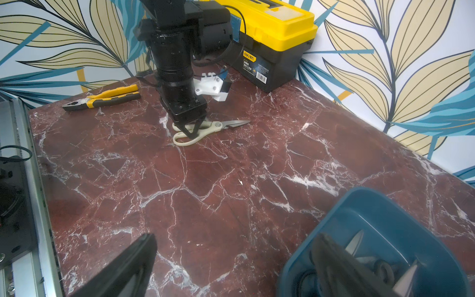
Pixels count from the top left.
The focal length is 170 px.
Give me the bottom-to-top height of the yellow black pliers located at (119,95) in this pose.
1.6 centimeters
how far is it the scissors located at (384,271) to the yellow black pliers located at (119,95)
67.1 centimeters
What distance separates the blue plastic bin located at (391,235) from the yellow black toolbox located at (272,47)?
43.0 centimeters
